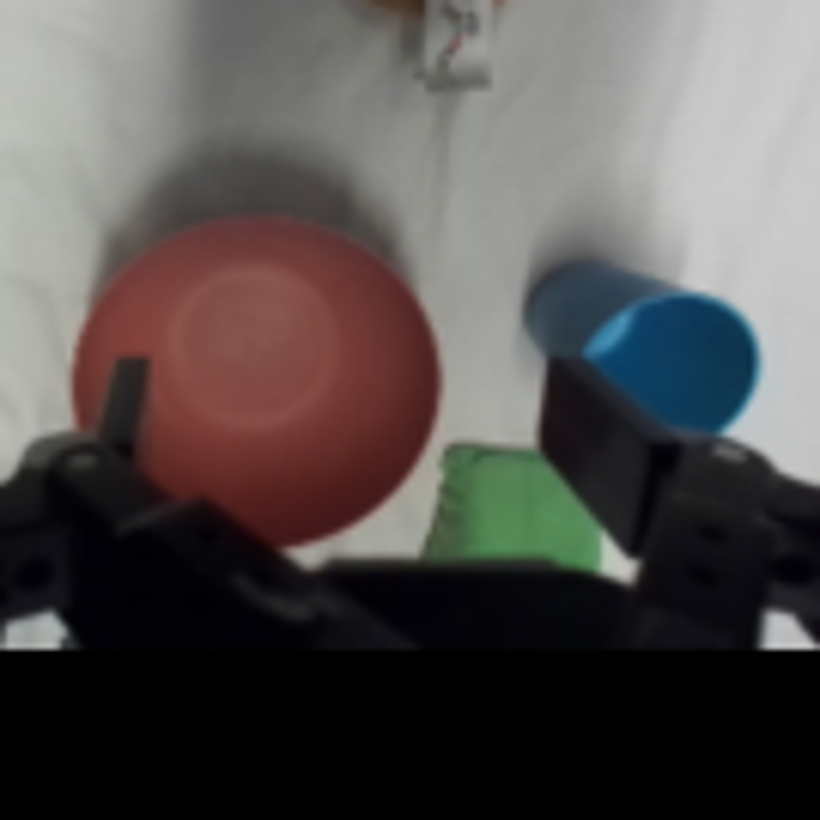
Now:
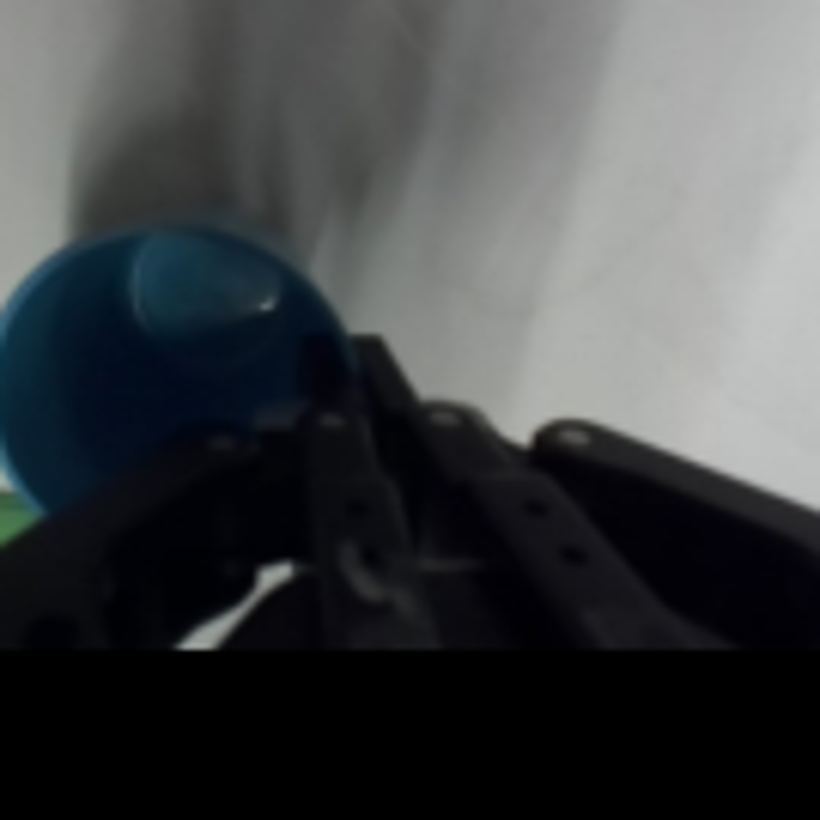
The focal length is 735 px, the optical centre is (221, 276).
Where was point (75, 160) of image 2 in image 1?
[558, 245]
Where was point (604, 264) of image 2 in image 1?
out of view
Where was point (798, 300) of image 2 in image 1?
out of view
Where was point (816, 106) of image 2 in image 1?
out of view
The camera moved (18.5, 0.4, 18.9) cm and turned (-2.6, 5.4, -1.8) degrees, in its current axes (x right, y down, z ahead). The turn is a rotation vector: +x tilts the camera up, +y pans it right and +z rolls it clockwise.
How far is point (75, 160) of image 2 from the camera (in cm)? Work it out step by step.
In image 1: (558, 245)
Lens distortion: small
Without the rotation = (558, 245) rotated by (2.6, -5.4, 1.8) degrees = (479, 222)
Shift in x = 479 - 75 = 404 px
Pixels from centre = 479 - 221 = 258 px
Depth = (focal length * move right - pixels from centre * move ahead) / shift = (735 * 18.5 - 258 * 18.9) / 404 = (13597.5 - 4876.2) / 404 = 8721.3 / 404 = 21.6 cm
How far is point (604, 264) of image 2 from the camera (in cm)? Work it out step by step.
In image 1: out of view, so can't triangulate
Estimated depth ~ 24.2 cm
